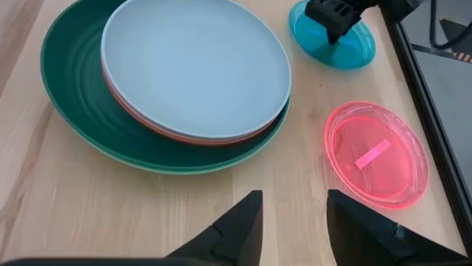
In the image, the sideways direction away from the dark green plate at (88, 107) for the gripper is right.
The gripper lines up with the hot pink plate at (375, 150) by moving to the right.
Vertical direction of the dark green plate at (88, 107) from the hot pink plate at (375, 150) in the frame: up
